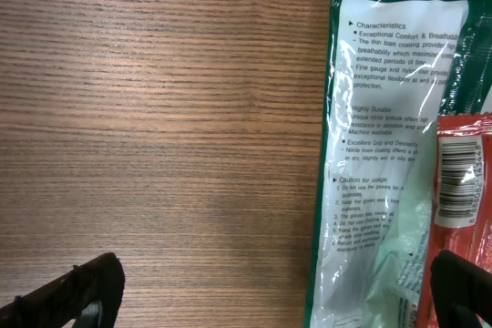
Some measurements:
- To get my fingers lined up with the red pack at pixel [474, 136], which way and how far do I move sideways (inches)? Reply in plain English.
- Probably 2.6 inches to the right.
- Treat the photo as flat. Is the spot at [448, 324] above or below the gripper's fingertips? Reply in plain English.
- The spot at [448, 324] appears below the gripper's fingertips in the photo.
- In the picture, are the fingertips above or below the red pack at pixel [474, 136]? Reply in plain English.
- The fingertips appear below the red pack at pixel [474, 136] in the picture.
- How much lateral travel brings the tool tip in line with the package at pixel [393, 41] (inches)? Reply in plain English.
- 1.9 inches to the right, roughly.
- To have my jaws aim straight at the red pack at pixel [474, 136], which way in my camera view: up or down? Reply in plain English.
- Up, as the camera sees it.
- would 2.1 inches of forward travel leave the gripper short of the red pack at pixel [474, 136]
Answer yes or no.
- no
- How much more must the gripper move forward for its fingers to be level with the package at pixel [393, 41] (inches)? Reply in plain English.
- The package at pixel [393, 41]: 2.5 inches.
